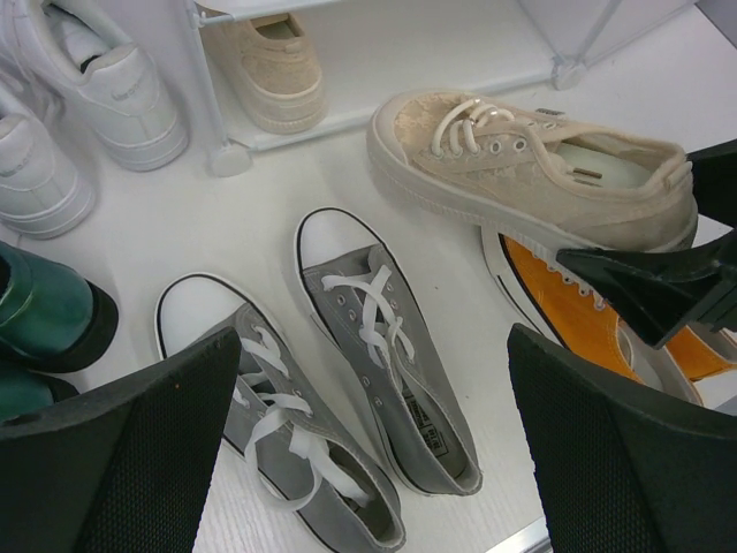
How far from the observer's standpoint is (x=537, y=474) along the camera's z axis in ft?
0.396

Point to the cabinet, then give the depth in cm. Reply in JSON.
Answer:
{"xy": [380, 58], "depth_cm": 49.8}

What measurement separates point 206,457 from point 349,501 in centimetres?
21.9

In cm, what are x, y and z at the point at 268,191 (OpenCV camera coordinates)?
(-10.3, -8.5, 43.5)

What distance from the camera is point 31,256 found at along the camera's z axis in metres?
0.299

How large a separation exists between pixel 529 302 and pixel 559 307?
0.089ft

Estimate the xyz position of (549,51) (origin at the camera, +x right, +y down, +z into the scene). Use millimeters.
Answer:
(208, -273, 534)

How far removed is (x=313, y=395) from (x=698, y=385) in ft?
1.170

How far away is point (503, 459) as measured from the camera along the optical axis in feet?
1.213

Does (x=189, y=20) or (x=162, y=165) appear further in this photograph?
(x=162, y=165)

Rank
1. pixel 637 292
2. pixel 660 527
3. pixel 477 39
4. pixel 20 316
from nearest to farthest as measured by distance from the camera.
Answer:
pixel 660 527 → pixel 637 292 → pixel 20 316 → pixel 477 39

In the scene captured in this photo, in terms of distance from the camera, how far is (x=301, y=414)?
0.284m

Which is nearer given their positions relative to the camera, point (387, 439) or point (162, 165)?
point (387, 439)

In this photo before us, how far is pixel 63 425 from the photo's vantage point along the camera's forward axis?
0.071 metres

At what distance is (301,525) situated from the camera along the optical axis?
331mm

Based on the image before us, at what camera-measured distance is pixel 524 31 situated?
21.36 inches

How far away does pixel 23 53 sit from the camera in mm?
377

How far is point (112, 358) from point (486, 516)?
1.060 ft
